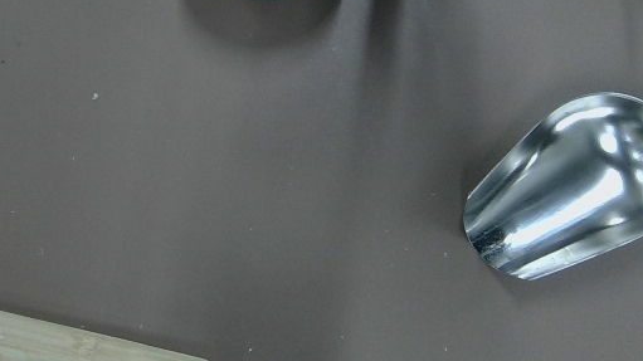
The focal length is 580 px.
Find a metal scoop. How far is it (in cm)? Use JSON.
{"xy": [593, 179], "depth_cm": 39.1}
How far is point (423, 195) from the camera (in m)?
0.425
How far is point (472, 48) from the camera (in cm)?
45.4
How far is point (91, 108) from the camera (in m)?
0.467
